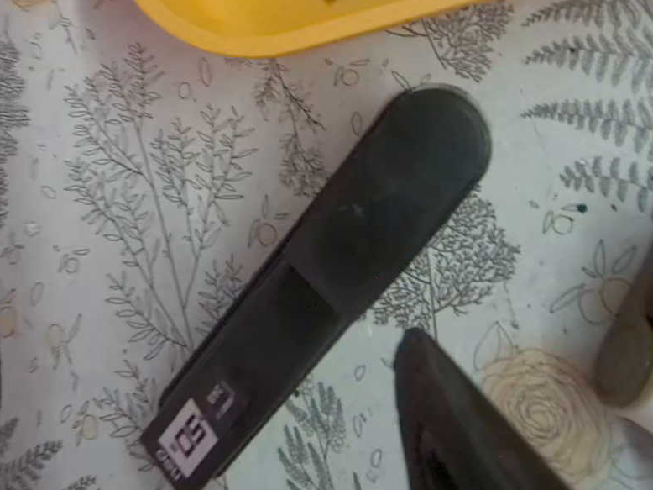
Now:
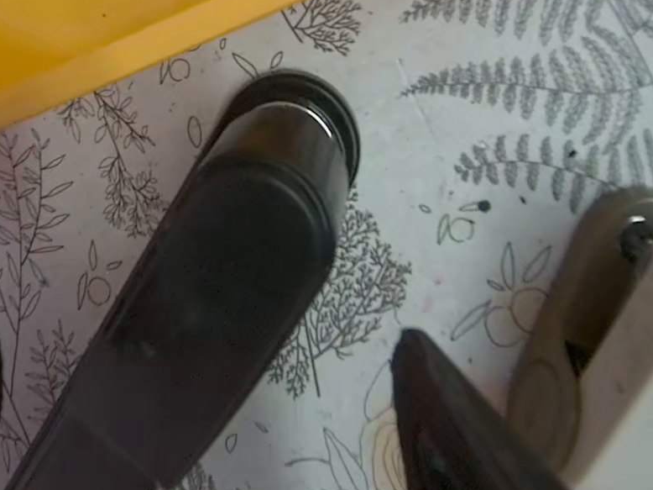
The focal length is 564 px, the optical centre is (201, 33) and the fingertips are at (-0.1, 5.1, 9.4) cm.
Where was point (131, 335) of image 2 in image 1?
[344, 199]
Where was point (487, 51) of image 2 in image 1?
[589, 93]
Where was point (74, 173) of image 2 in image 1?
[259, 142]
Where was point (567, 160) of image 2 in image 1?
[651, 182]
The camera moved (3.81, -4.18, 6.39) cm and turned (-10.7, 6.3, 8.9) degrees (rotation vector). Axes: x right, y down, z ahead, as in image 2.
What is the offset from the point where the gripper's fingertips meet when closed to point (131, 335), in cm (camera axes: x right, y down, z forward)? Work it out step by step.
In image 1: (344, 199)
Lens distortion: small
With the camera's turn undone = (344, 199) rotated by (10.7, -6.3, -8.9) degrees = (291, 69)
Disparity in y = 69 − 335 = -266 px
Pixels from centre = 69 − 33 = 36 px
Depth = (focal length × move down − pixels from centre × move ahead) / disparity = (564 × (-4.18) − 36 × 6.39) / (-266) = (-2357.52 − 230.04) / (-266) = -2587.56 / (-266) = 9.7 cm
Right of the camera ≈ -1.2 cm
Down from the camera ≈ 4.9 cm
From the fingertips = (right, down, depth) − fingertips = (-1.2, 4.9, 9.7) − (-0.1, 5.1, 9.4) = (-1.1, -0.2, 0.3) cm
Between the fingers? yes
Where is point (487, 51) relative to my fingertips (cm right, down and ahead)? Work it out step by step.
In image 1: (589, 93)
Lens distortion: small
With the camera's turn undone = (589, 93) rotated by (10.7, -6.3, -8.9) degrees = (502, -65)
Disparity in y = -65 − 51 = -116 px
Pixels from centre = -65 − 33 = -98 px
Depth = (focal length × move down − pixels from centre × move ahead) / disparity = (564 × (-4.18) − (-98) × 6.39) / (-116) = (-2357.52 − (-626.22)) / (-116) = -1731.3 / (-116) = 14.9 cm
Right of the camera = (x − centre x) × depth / focal length = (487 − 201) × 14.9 / 564 = 7.6 cm
Down from the camera = (y − centre y) × depth / focal length = (51 − 33) × 14.9 / 564 = 0.5 cm
From the fingertips = (right, down, depth) − fingertips = (7.6, 0.5, 14.9) − (-0.1, 5.1, 9.4) = (7.7, -4.6, 5.5) cm
Between the fingers? no
